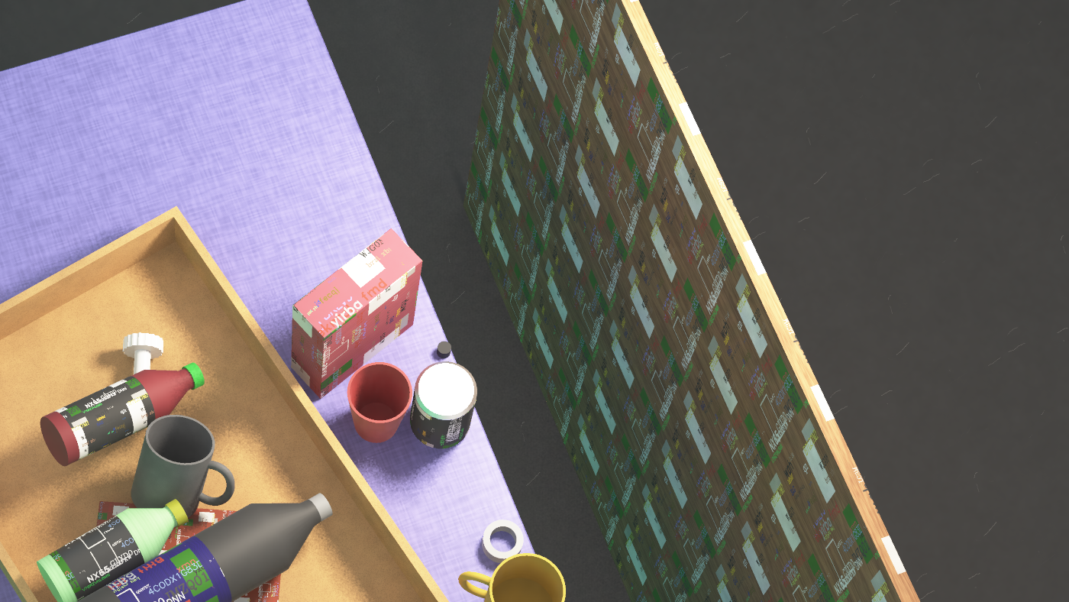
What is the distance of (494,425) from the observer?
3873 mm

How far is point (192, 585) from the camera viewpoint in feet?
8.719

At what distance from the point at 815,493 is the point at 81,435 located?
853 mm

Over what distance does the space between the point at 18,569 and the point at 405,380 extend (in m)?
0.501

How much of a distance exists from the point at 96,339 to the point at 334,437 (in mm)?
332

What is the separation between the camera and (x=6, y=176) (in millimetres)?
2955

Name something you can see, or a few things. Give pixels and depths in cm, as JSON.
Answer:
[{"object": "cup", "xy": [379, 400], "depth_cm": 288.0}, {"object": "mug", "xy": [519, 580], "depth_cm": 281.5}]

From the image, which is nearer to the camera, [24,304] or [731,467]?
[24,304]

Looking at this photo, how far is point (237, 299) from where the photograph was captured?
9.324 ft

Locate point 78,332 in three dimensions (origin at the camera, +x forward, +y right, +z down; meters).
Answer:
(2.881, -0.556, 0.039)

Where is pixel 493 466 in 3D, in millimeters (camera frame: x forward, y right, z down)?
(2872, -50, 201)

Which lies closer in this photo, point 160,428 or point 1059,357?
point 160,428

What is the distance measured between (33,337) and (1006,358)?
5.960 feet

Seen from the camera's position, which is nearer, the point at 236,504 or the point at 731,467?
the point at 236,504

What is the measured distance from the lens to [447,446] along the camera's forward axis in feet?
9.399

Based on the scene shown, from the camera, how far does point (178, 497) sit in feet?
8.985

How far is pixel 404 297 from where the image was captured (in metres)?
2.814

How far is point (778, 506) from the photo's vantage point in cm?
291.0
